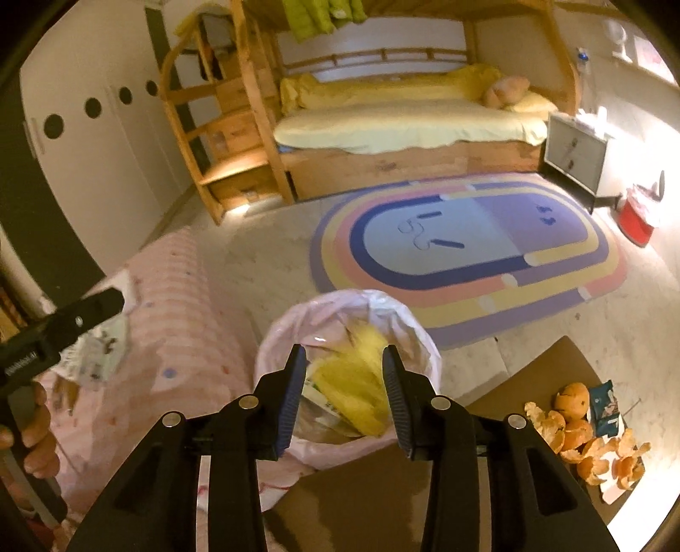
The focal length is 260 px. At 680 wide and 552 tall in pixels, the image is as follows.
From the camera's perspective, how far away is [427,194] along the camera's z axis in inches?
44.70

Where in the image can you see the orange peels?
(595, 442)

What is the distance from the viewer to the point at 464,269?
2.584ft

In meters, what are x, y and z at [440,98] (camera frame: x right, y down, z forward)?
(0.762, -1.487, 1.546)

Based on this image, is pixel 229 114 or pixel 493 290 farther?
pixel 229 114

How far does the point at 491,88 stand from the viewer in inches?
46.97

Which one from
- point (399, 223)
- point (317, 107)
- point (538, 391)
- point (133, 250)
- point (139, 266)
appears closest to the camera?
point (538, 391)

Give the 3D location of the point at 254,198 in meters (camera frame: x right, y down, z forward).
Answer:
(-0.515, -0.527, 1.397)

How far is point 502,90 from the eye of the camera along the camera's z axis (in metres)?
1.12

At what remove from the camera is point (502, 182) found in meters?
1.13

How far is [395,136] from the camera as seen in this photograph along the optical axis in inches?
41.50

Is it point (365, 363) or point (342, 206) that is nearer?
point (365, 363)

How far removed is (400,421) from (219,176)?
1.42m

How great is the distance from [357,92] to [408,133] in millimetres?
1015

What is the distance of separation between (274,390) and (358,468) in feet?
0.74

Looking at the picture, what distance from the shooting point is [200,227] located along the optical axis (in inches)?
55.34

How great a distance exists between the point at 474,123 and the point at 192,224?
1.77 meters

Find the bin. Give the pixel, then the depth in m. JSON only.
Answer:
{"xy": [353, 340], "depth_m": 0.476}

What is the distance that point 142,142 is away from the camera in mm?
1274
